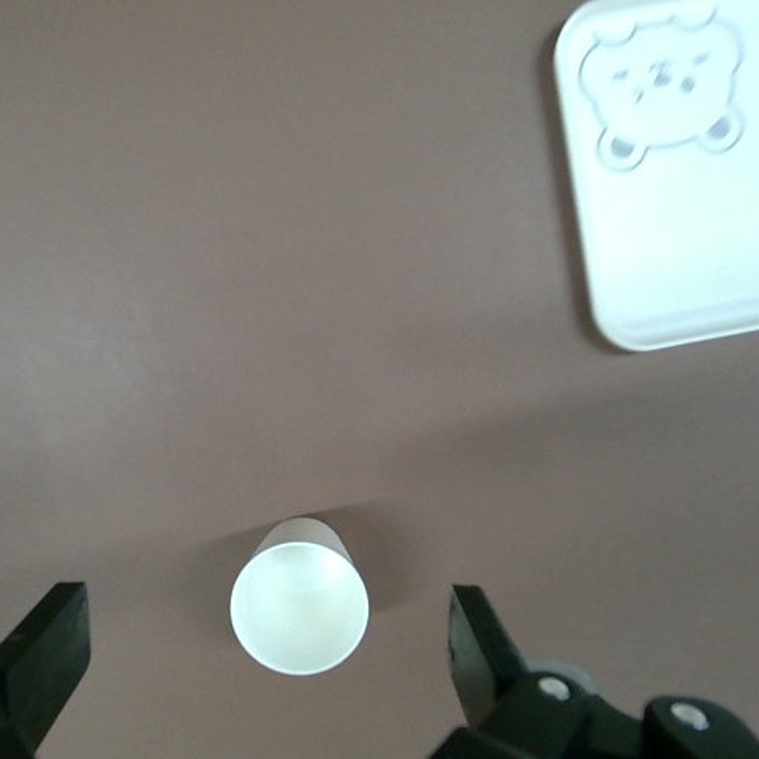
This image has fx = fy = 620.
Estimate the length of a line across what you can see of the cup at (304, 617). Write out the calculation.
Physical size ≈ 8.0 cm
Endpoints: (265, 540), (329, 667)
Apparent size = √((329 − 265)² + (667 − 540)²) = 142 px
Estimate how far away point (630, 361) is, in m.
0.407
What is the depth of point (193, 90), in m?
0.398
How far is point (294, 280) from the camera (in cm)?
40.8
